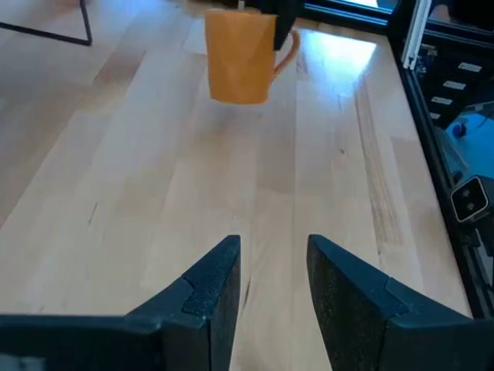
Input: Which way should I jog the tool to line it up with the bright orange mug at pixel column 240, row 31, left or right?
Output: Left.
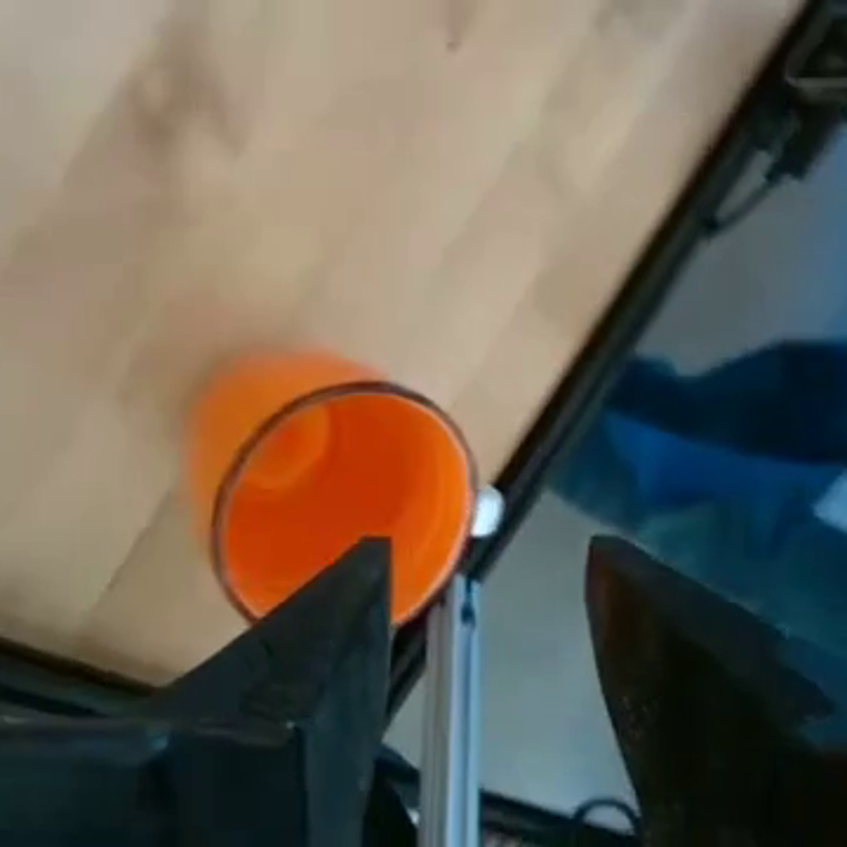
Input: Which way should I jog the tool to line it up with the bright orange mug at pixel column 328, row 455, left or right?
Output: Left.
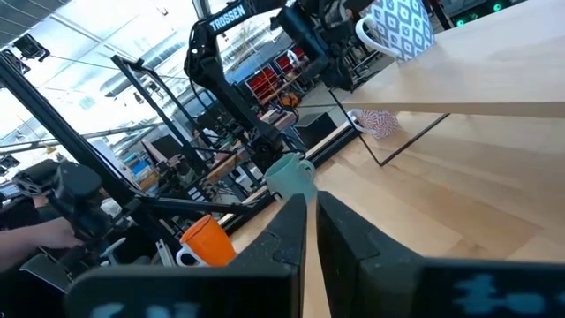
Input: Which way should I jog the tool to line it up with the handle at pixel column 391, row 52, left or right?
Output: Right.
